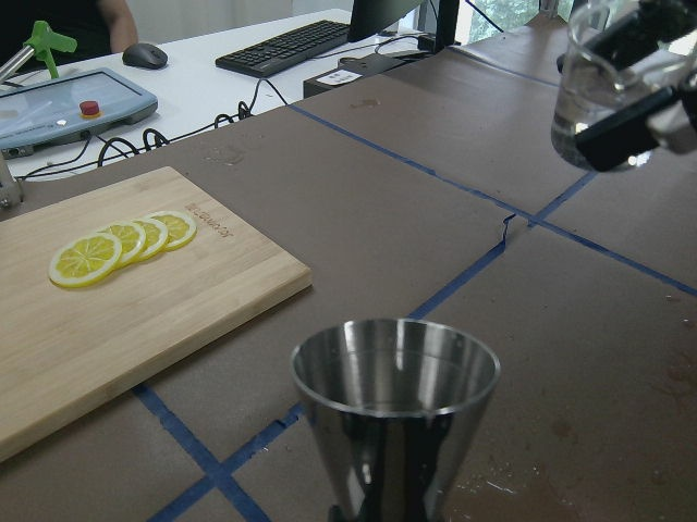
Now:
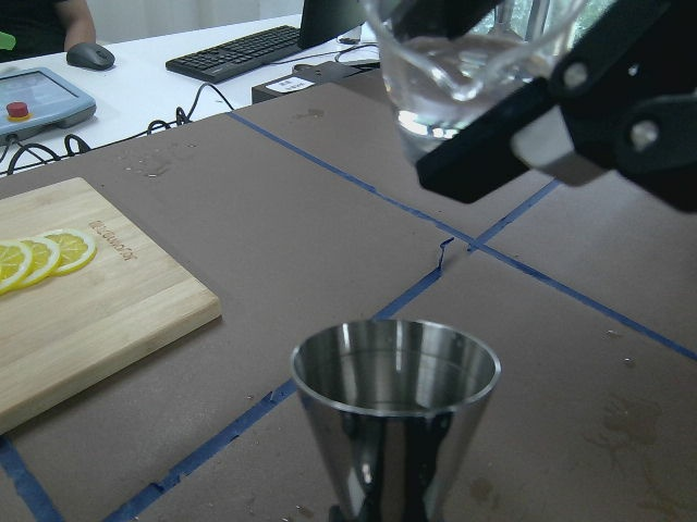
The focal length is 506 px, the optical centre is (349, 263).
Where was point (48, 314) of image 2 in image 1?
[166, 283]
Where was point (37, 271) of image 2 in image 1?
[151, 247]
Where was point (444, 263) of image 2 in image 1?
[508, 238]
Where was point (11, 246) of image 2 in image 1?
[125, 225]
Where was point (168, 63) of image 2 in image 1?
[217, 60]
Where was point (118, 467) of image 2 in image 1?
[244, 408]
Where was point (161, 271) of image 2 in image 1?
[256, 246]
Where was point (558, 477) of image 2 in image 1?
[629, 419]
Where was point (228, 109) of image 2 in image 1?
[282, 102]
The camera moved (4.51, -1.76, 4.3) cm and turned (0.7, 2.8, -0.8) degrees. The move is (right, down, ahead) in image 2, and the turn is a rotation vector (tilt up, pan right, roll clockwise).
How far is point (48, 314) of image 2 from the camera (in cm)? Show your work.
Same point in image 1: (166, 283)
Lens distortion: small
Without the rotation = (166, 283) rotated by (-0.7, -2.8, 0.8) degrees = (137, 287)
Parallax in x = 137 − 48 = 89 px
Pixels from centre = 137 − 349 = -212 px
Depth = (focal length × move right − pixels from centre × move ahead) ÷ parallax = (506 × 4.51 − (-212) × 4.3) ÷ 89 = (2282.06 − (-911.6)) ÷ 89 = 3193.66 ÷ 89 = 35.9 cm
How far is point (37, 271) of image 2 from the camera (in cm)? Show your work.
Same point in image 1: (151, 247)
Lens distortion: small
Without the rotation = (151, 247) rotated by (-0.7, -2.8, 0.8) degrees = (122, 250)
Parallax in x = 122 − 37 = 85 px
Pixels from centre = 122 − 349 = -227 px
Depth = (focal length × move right − pixels from centre × move ahead) ÷ parallax = (506 × 4.51 − (-227) × 4.3) ÷ 85 = (2282.06 − (-976.1)) ÷ 85 = 3258.16 ÷ 85 = 38.3 cm
